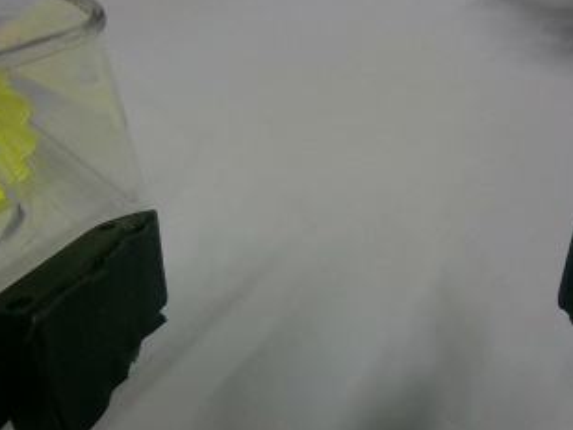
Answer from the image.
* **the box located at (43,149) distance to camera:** 17.9 centimeters
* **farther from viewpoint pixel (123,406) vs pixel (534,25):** Pixel (534,25)
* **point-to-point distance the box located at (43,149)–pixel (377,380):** 16.2 centimeters
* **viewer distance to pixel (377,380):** 12.4 centimeters
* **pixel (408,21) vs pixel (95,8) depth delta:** 3.8 centimeters
